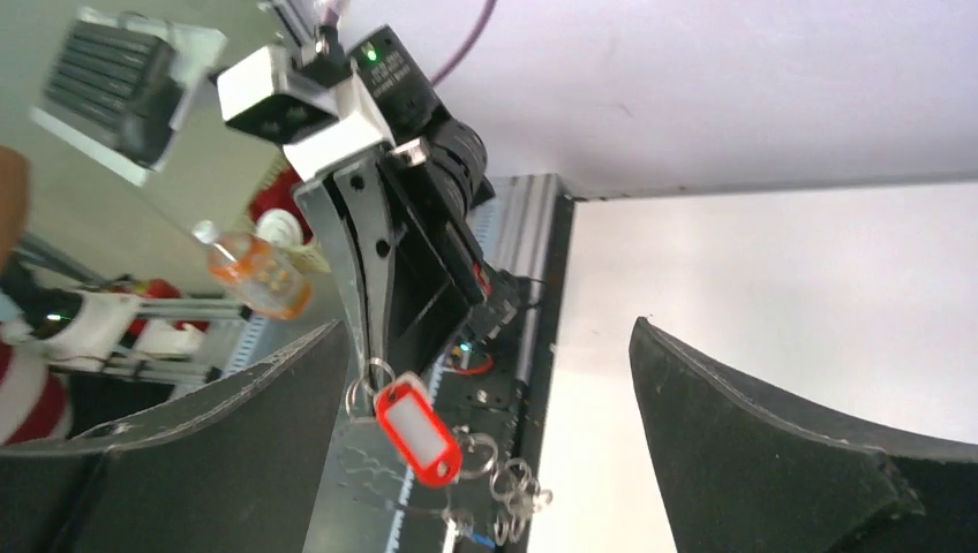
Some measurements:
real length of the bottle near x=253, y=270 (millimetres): 197
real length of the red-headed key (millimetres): 50
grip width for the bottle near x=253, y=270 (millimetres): 92
